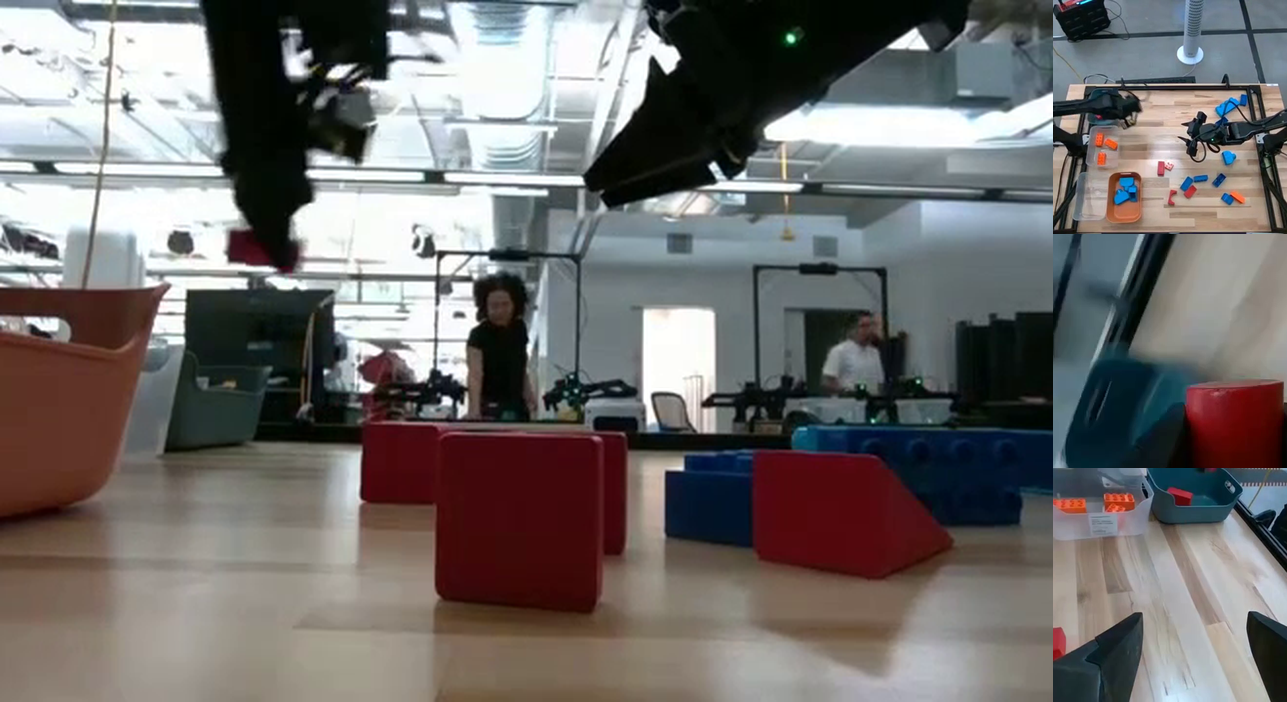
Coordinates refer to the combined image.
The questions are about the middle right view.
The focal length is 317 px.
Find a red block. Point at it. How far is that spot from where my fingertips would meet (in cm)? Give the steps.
Where the fingertips would meet: at (1230, 420), depth: about 11.0 cm
Red block: at (1234, 442), depth: about 8.7 cm
Forward = object depth - fingertip depth = 8.7 - 11.0 = -2.3 cm
Right of the fingertips: about -0.1 cm
Down from the fingertips: about 0.2 cm
Distance = sqrt(forward^2 + right^2 + down^2) = sqrt((-2.3)^2 + (-0.1)^2 + 0.2^2) = 2.3 cm
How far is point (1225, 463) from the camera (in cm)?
8.7
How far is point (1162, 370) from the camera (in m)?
0.285
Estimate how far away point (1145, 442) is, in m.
0.076
